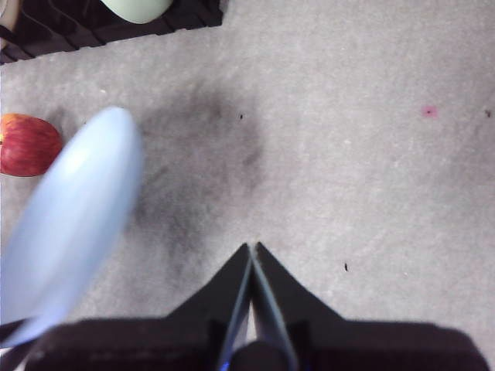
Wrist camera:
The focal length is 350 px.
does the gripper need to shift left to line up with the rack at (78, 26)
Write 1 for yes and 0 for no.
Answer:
1
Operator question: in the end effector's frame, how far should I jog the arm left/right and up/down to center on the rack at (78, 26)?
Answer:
Left: 8.0 inches, up: 3.8 inches.
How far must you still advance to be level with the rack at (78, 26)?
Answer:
~13.2 inches.
